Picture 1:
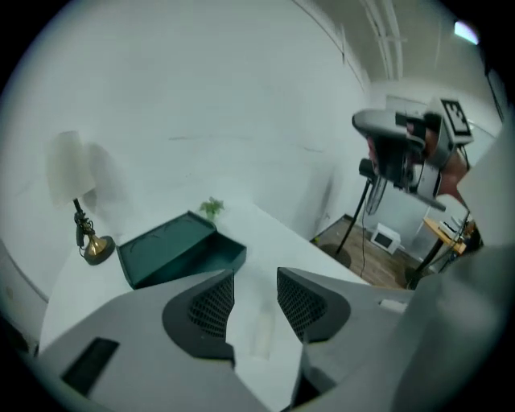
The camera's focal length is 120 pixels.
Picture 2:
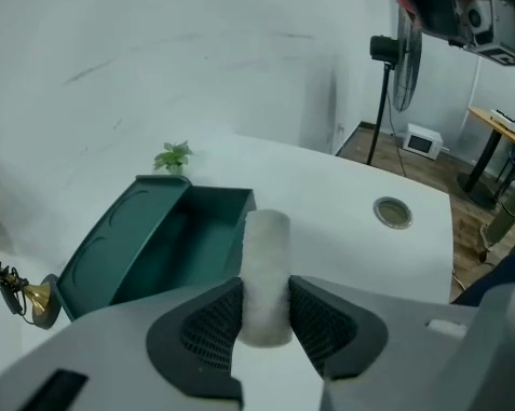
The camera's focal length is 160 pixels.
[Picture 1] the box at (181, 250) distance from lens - 25.3 cm
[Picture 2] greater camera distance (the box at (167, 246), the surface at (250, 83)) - The surface at (250, 83)
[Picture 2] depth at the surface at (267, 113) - 58.0 cm
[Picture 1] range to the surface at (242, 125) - 45.2 cm
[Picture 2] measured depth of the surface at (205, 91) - 37.8 cm
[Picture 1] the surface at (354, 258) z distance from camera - 122.5 cm
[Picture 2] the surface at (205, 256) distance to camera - 23.8 cm
